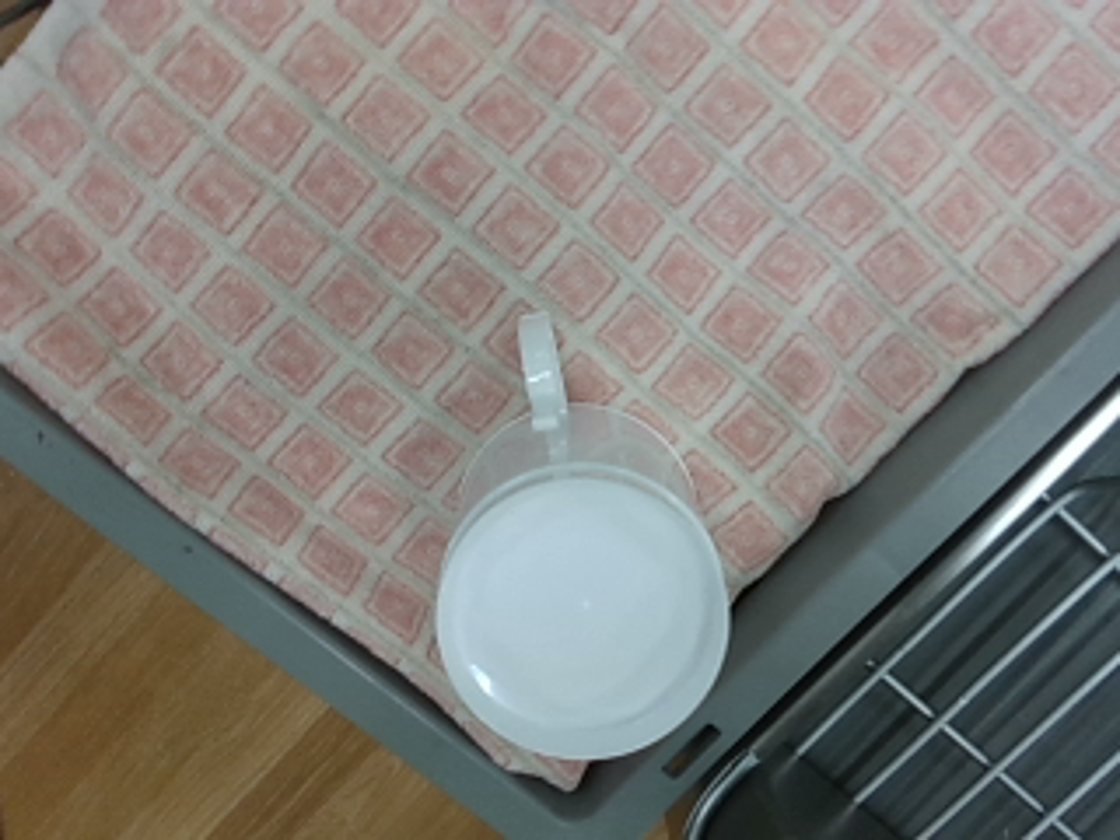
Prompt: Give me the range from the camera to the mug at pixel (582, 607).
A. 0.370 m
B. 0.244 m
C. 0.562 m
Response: B

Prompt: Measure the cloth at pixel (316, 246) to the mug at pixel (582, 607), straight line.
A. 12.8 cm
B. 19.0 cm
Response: A

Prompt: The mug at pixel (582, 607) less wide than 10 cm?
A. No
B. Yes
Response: B

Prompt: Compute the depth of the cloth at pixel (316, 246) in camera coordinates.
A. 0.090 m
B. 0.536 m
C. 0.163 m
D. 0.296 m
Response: D

